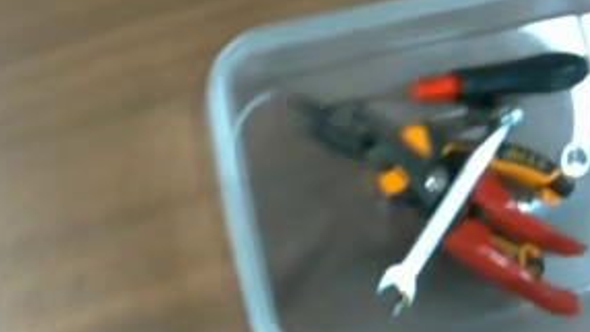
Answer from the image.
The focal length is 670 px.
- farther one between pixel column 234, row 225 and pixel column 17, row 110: pixel column 17, row 110
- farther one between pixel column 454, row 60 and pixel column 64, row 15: pixel column 454, row 60
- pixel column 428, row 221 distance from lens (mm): 340
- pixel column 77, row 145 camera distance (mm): 325
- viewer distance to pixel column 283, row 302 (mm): 355
